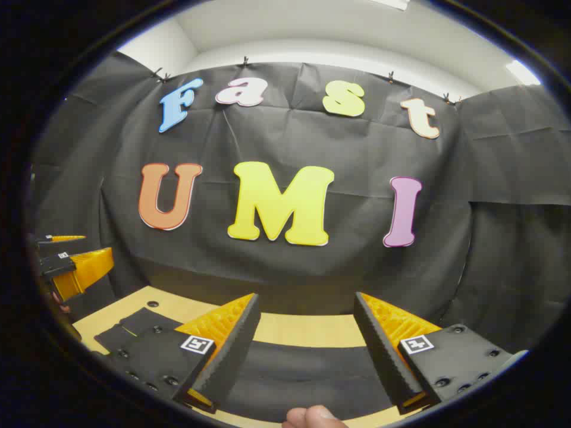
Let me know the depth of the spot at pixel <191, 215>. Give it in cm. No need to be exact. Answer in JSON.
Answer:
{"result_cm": 63}
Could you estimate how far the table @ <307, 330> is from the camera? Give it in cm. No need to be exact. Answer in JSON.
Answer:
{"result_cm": 57}
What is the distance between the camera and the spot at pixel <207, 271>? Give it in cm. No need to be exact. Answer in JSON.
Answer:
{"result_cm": 62}
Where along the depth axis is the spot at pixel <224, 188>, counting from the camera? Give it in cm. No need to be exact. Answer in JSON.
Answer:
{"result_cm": 64}
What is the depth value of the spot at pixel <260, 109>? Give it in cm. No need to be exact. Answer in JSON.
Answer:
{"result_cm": 65}
